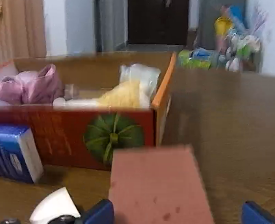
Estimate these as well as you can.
Estimate the true distance between the spot at pixel (33, 195) and the pink layered sponge block seen at (159, 199).
(A) 4.7 cm
(B) 6.6 cm
(C) 9.3 cm
(D) 13.2 cm
=> (D) 13.2 cm
I'm trying to figure out if the spot at pixel (108, 150) or the spot at pixel (173, 179) is closer to the camera. Which?
(A) the spot at pixel (108, 150)
(B) the spot at pixel (173, 179)
=> (B) the spot at pixel (173, 179)
Which one is closer to the lens, the spot at pixel (203, 211) or the spot at pixel (218, 21), in this image?
(A) the spot at pixel (218, 21)
(B) the spot at pixel (203, 211)
=> (B) the spot at pixel (203, 211)
what depth is the pink layered sponge block seen at (159, 199) at
(A) 10.6 cm
(B) 27.1 cm
(C) 6.6 cm
(D) 16.9 cm
=> (D) 16.9 cm
What's the distance to the spot at pixel (33, 195) from the camera position?
(A) 22.5 cm
(B) 47.3 cm
=> (A) 22.5 cm
Please report the distance between the lens and the spot at pixel (262, 190).
(A) 4.6 cm
(B) 45.1 cm
(C) 21.0 cm
(D) 9.8 cm
=> (C) 21.0 cm
